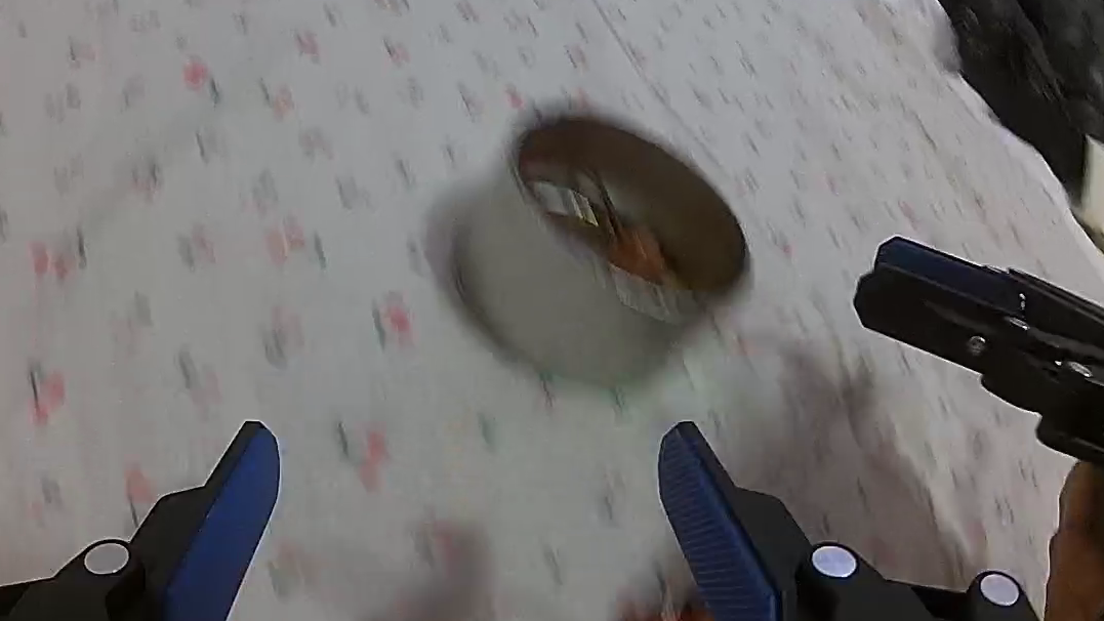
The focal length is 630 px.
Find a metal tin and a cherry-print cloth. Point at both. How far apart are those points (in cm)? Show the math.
Metal tin: at (539, 288), depth ≈ 18.4 cm
Cherry-print cloth: at (21, 200), depth ≈ 17.1 cm
Difference across the image ≈ 17.1 cm
Depth difference = 18.4 - 17.1 = 1.3 cm
Distance = sqrt(difference across the image^2 + depth difference^2) = sqrt(17.1^2 + 1.3^2) = 17.1 cm
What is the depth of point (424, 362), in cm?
19.3
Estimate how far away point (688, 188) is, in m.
0.238
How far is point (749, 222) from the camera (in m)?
0.288
